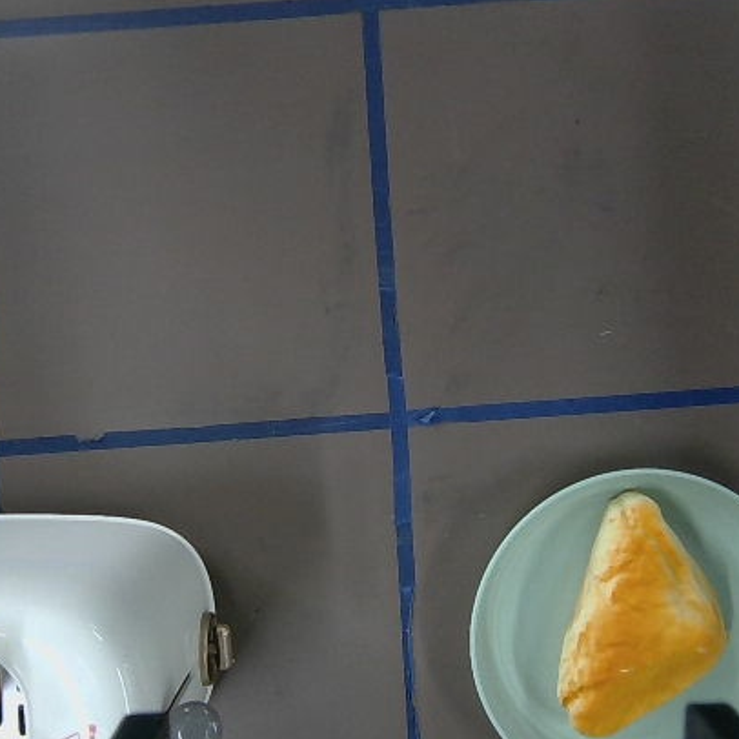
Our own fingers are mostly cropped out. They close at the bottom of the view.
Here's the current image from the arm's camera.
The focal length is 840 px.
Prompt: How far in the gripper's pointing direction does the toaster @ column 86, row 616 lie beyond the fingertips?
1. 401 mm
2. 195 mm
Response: 2

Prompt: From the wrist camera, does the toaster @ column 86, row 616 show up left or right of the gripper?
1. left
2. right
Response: 1

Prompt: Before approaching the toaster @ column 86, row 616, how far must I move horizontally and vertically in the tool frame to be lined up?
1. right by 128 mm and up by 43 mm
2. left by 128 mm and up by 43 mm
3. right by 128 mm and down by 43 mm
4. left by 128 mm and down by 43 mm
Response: 4

